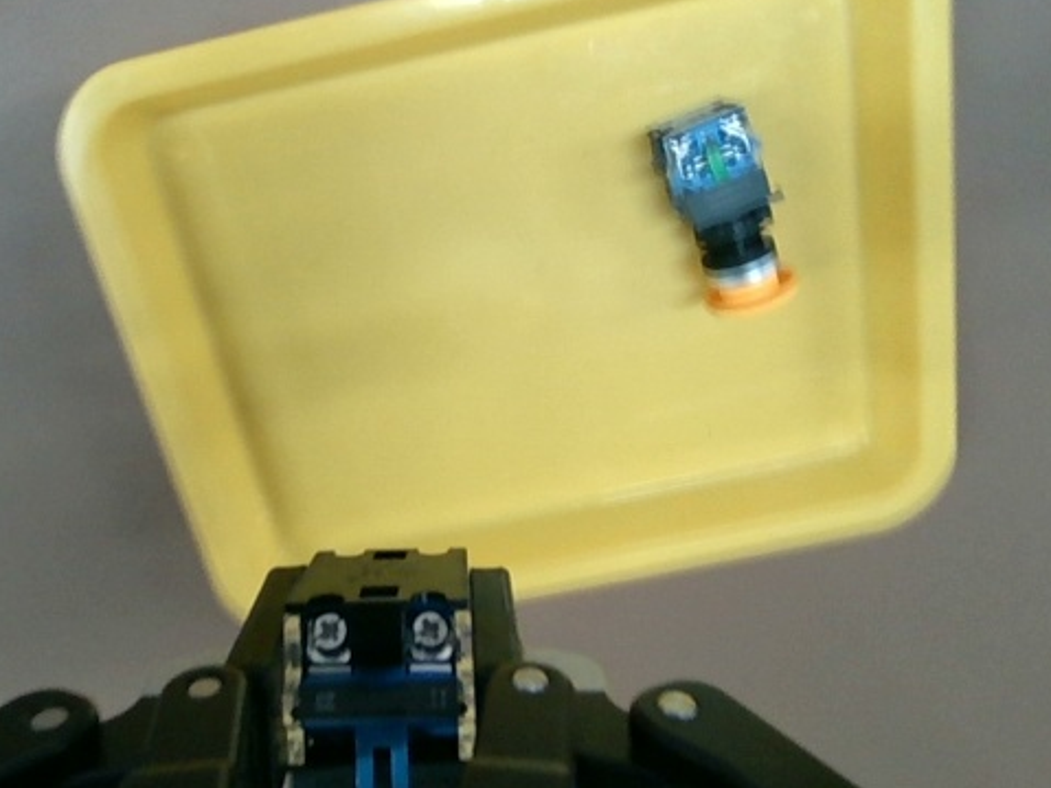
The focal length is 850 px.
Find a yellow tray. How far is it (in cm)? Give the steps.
Location: (387, 240)
Opposite edges: (138, 377), (951, 191)
Size in the image = sqrt((951 - 138)^2 + (377 - 191)^2) = 834 px
Actual size: about 33.1 cm
Depth = focal length * actual size / size in the image = 850 * 33.1 / 834 = 33.7 cm
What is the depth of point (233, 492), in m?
0.381
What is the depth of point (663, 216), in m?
0.353
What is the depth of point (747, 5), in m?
0.326
